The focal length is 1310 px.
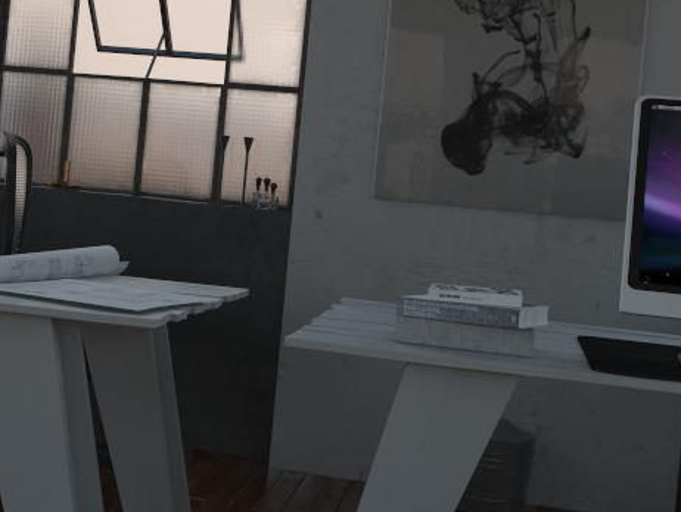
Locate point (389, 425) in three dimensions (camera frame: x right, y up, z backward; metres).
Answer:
(0.09, -0.33, -2.57)

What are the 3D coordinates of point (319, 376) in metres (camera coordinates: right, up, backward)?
(-0.08, -0.42, -4.60)

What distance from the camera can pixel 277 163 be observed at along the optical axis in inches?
193

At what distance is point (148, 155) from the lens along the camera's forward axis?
16.3ft

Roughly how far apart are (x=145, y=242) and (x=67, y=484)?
88.3 inches

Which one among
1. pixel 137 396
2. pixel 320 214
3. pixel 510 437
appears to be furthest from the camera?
pixel 320 214

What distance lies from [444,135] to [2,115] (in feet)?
5.78

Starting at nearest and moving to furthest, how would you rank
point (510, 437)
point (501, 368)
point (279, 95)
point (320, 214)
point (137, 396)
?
point (501, 368), point (137, 396), point (510, 437), point (320, 214), point (279, 95)

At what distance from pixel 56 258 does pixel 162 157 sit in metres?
1.73

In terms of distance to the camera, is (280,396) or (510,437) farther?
(280,396)

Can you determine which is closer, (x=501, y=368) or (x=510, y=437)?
(x=501, y=368)

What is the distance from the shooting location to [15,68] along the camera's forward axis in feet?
16.4

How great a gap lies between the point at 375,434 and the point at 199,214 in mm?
1013

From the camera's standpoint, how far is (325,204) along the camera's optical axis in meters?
4.58

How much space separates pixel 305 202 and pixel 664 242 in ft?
6.24

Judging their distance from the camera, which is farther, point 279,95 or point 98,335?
point 279,95

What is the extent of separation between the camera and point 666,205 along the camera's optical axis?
2.88 metres

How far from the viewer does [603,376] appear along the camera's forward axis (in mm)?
2468

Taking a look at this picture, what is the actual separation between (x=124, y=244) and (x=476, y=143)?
1.35 metres

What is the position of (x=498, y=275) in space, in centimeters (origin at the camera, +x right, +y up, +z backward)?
(53, -6, -452)

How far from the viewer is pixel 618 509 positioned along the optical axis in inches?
178

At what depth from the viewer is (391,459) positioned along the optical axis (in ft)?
8.43

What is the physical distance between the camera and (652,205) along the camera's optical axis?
9.46 ft
